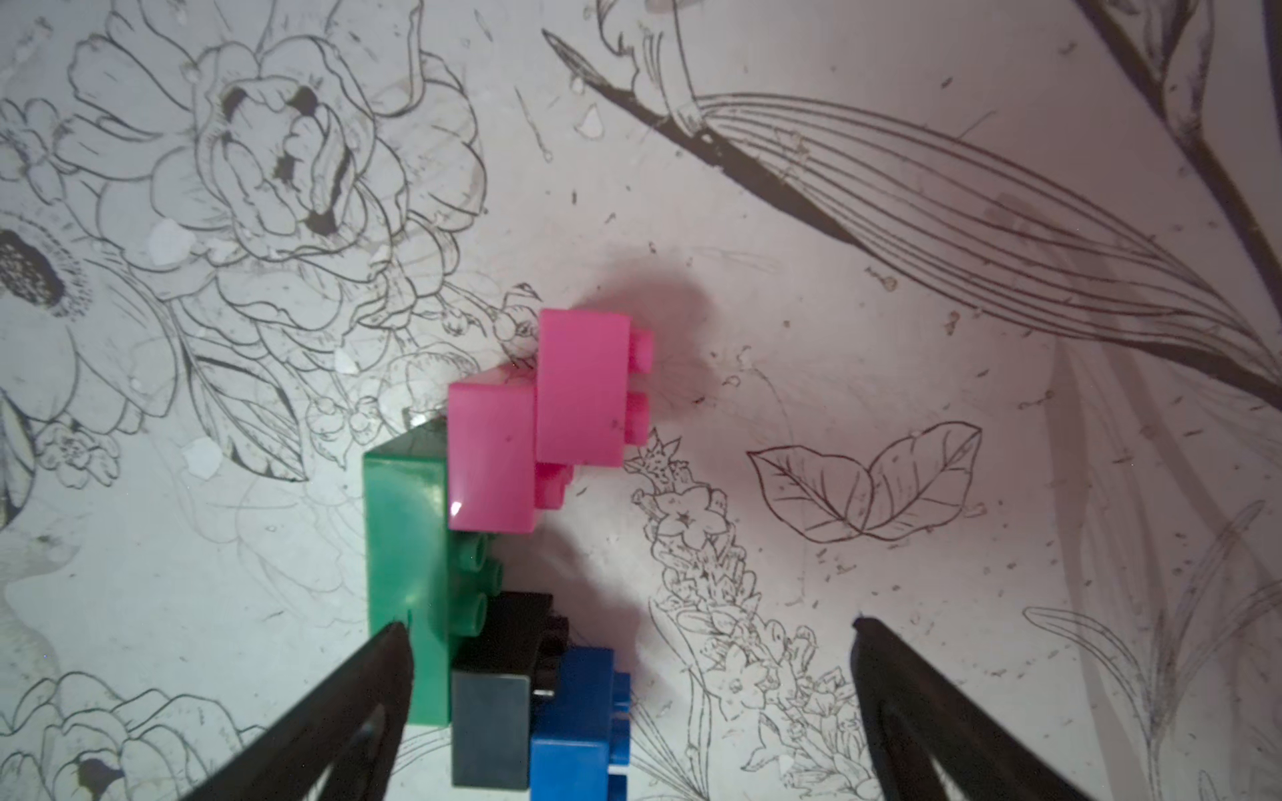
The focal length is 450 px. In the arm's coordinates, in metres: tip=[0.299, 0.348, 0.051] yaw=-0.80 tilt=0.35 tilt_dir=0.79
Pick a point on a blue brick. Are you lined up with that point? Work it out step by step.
Blue brick: at (581, 738)
Spot straight below the gripper: (634, 556)
Error right in the picture ≈ -0.013 m
Error up in the picture ≈ -0.032 m
Picture right, in the arm's axes = (cos(yaw), sin(yaw)) = (cos(-0.80), sin(-0.80)) = (0.697, -0.717)
Picture up, in the arm's axes = (-sin(yaw), cos(yaw)) = (0.717, 0.697)
Move = error right × picture right + error up × picture up = -0.013 × (0.697, -0.717) + (-0.032) × (0.717, 0.697) = (-0.032, -0.013) m
New position = tip + move = (0.299, 0.348) + (-0.032, -0.013) = (0.267, 0.335) m
Length of the move = √((-0.032)² + (-0.013)²) = 0.035 m
Lined up (within 0.02 m)? 0.035 ≥ 0.02, so no
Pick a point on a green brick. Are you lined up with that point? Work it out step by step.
Green brick: at (434, 574)
Spot straight below the gripper: (634, 556)
Error right in the picture ≈ -0.046 m
Error up in the picture ≈ 0.010 m (measured parallel to the ground, though from here the point appears below the landing spot)
Picture right, in the arm's axes = (cos(yaw), sin(yaw)) = (cos(-0.80), sin(-0.80)) = (0.697, -0.717)
Picture up, in the arm's axes = (-sin(yaw), cos(yaw)) = (0.717, 0.697)
Move = error right × picture right + error up × picture up = -0.046 × (0.697, -0.717) + 0.010 × (0.717, 0.697) = (-0.025, 0.040) m
New position = tip + move = (0.299, 0.348) + (-0.025, 0.040) = (0.274, 0.388) m
Length of the move = √((-0.025)² + 0.040²) = 0.047 m
Lined up (within 0.02 m)? 0.047 ≥ 0.02, so no
